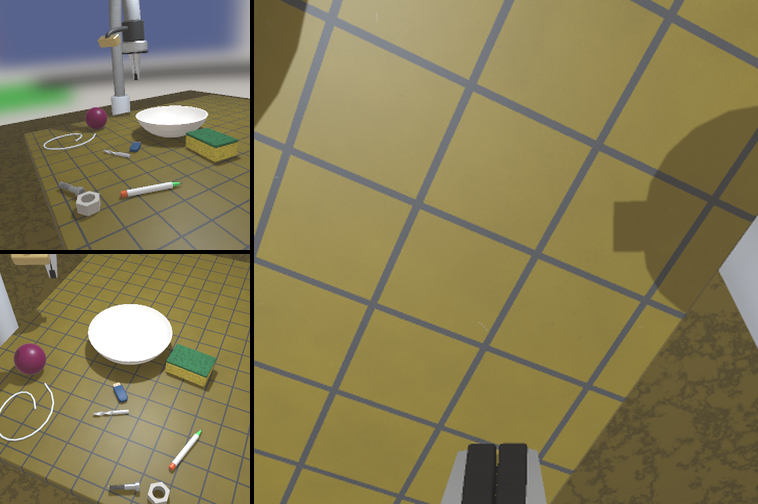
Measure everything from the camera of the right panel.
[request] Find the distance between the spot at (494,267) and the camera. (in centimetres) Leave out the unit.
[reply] 27.2
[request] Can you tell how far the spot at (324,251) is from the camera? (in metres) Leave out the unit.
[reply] 0.270
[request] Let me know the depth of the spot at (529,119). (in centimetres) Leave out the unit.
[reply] 24.2
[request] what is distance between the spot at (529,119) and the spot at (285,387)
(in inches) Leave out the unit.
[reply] 6.4
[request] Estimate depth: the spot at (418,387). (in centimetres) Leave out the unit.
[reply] 30.2
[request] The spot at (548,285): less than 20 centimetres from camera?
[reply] no
